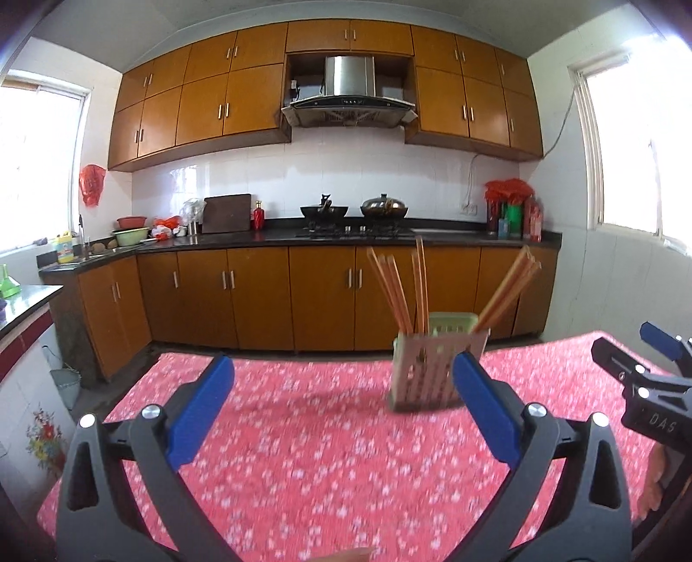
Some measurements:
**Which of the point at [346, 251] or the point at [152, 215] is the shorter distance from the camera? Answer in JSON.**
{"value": "point at [346, 251]"}

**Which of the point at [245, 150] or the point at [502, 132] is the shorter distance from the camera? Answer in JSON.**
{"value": "point at [502, 132]"}

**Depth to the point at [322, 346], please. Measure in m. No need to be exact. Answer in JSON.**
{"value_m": 1.6}

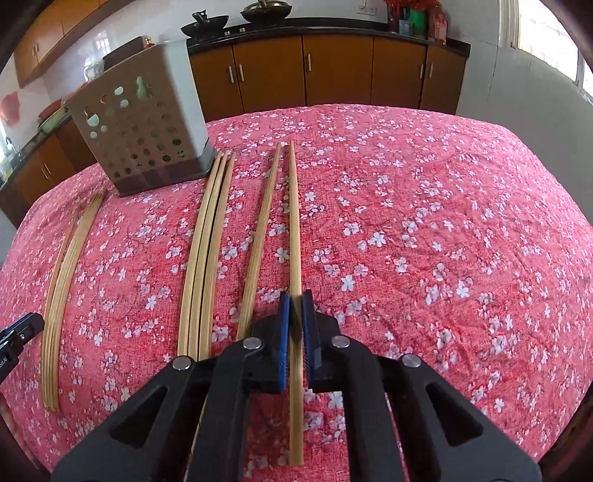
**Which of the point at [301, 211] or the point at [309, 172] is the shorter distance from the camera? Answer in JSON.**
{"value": "point at [301, 211]"}

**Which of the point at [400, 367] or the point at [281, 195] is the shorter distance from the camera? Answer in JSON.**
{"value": "point at [400, 367]"}

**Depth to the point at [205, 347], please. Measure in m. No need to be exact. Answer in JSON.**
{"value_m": 0.1}

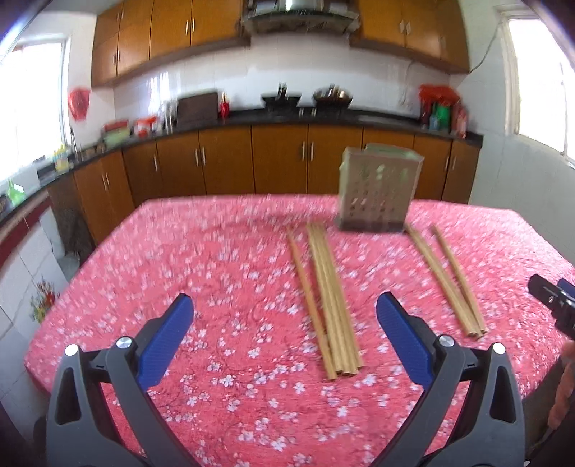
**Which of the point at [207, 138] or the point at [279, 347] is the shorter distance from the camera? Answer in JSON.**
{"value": "point at [279, 347]"}

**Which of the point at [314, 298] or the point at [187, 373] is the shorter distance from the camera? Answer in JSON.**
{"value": "point at [187, 373]"}

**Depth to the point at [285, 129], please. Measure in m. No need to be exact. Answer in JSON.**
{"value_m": 1.3}

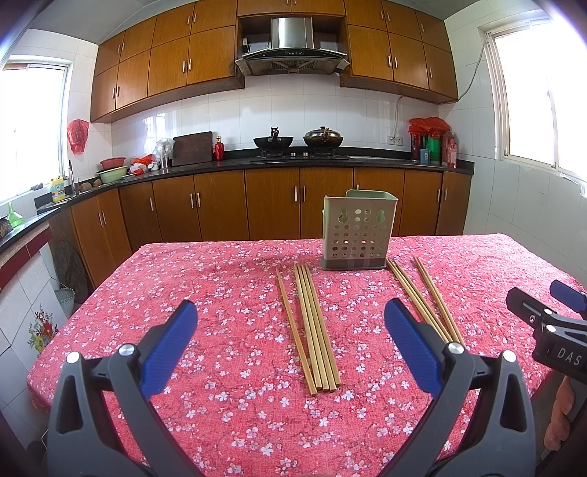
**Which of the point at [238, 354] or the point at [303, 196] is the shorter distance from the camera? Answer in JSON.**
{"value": "point at [238, 354]"}

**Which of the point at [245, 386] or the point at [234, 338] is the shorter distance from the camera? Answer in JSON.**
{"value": "point at [245, 386]"}

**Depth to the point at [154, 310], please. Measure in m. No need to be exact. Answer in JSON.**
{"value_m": 0.3}

